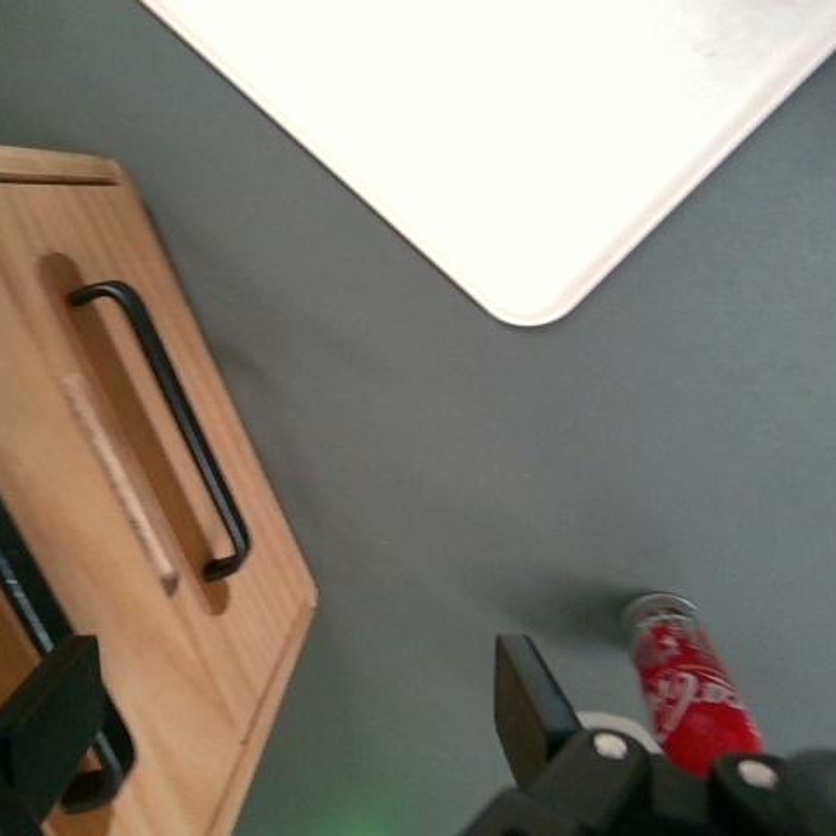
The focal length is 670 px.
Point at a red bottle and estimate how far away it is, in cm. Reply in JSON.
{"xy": [701, 718], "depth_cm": 36.7}
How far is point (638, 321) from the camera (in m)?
0.416
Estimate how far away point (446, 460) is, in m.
0.471
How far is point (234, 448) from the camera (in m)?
0.466
